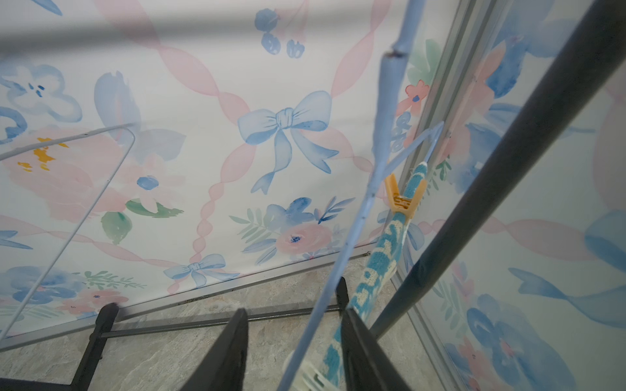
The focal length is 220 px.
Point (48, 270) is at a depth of 434 millimetres.
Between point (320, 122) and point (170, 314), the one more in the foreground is point (320, 122).
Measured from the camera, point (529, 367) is 309 millimetres away.
